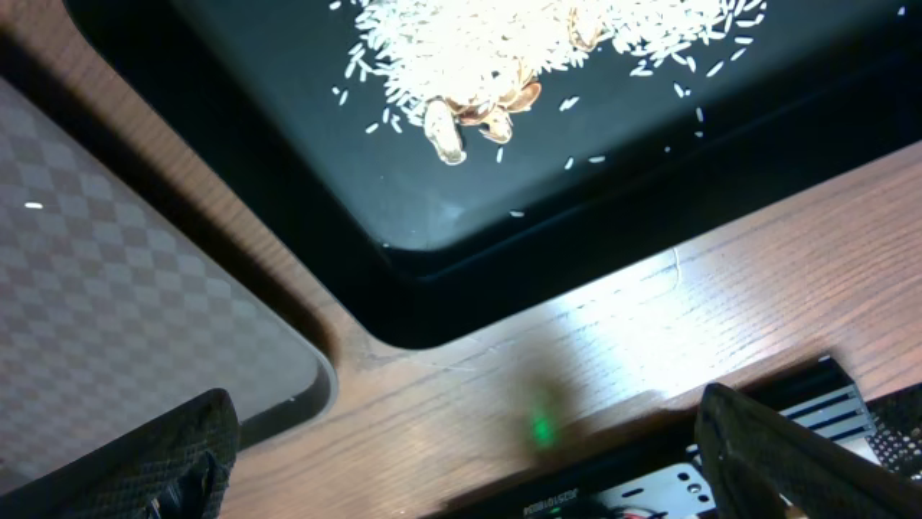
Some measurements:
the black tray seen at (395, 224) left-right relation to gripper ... left
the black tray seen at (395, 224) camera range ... 22.2 cm
